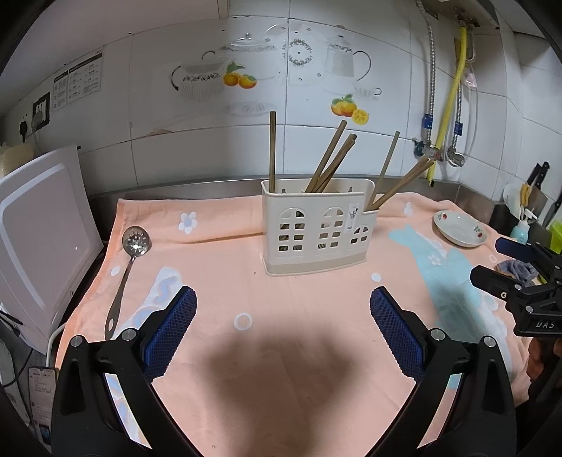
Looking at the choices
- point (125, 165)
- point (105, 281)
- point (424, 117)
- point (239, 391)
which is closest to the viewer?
point (239, 391)

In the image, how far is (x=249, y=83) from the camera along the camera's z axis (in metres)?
0.352

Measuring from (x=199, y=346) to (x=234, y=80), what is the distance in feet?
1.468

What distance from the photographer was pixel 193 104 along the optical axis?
348 mm

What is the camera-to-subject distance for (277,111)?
1.291 ft

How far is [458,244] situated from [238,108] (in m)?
0.610

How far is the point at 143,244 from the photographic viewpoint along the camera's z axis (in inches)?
14.81

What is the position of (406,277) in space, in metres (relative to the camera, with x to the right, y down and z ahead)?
(0.229, 0.093, 0.348)

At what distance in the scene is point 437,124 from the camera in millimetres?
463

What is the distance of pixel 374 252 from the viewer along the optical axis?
41.8cm

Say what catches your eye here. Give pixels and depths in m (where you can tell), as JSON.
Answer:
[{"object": "peach towel", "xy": [281, 309], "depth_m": 0.290}, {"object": "metal slotted spoon", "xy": [126, 274], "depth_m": 0.318}, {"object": "white appliance", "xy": [39, 246]}, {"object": "grey cloth", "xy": [518, 269]}, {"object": "cream utensil holder", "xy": [318, 229], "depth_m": 0.321}, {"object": "white dish", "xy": [459, 229], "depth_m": 0.489}]

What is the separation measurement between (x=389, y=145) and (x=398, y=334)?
526mm

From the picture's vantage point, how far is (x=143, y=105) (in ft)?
1.037

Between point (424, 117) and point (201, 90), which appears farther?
point (424, 117)

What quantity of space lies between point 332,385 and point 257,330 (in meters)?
0.118

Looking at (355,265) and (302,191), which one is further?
(355,265)

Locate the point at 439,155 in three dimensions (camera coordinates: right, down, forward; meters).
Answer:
(0.409, -0.188, 0.435)

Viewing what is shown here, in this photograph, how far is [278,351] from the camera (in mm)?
231
